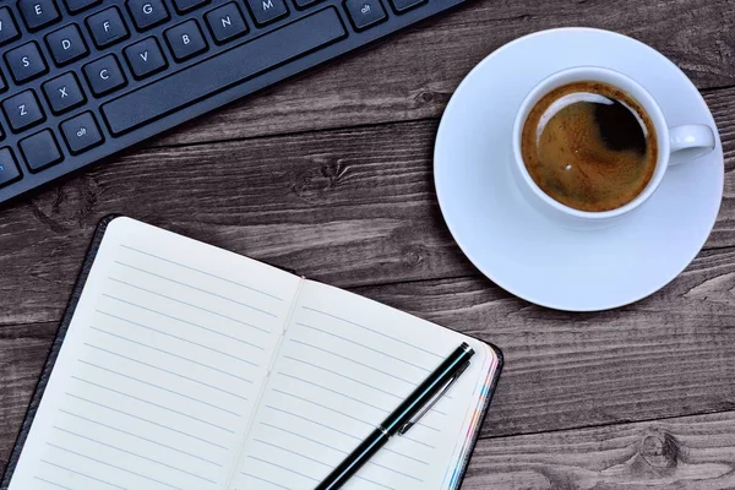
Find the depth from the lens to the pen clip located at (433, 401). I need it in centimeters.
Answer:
59cm
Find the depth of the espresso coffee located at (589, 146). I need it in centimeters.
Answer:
58cm
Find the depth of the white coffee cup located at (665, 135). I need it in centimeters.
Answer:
56cm
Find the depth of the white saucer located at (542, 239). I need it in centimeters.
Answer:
59cm
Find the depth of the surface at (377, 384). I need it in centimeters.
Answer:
59cm
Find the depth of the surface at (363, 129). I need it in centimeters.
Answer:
62cm
